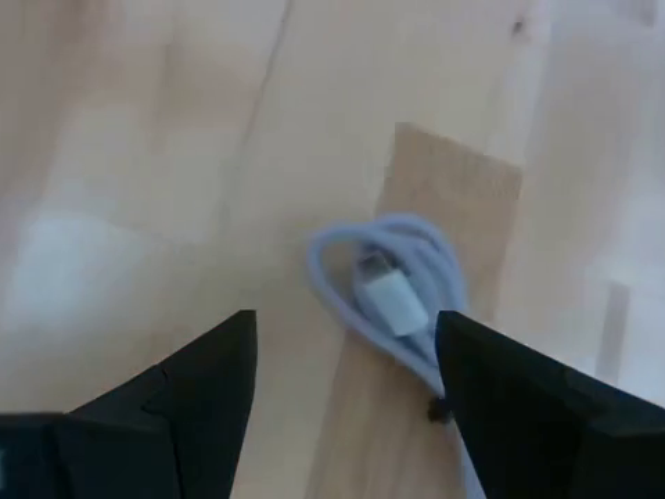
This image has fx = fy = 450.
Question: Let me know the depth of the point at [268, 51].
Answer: 12.7 centimetres

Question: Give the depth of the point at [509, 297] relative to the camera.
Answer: 14.6 centimetres

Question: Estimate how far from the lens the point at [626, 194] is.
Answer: 16.5 centimetres

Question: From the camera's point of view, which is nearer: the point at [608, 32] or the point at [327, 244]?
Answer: The point at [327, 244]

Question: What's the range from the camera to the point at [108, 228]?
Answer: 11.1 centimetres

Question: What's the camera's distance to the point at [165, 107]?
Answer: 11.7 centimetres

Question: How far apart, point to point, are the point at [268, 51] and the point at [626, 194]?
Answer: 13.4 centimetres

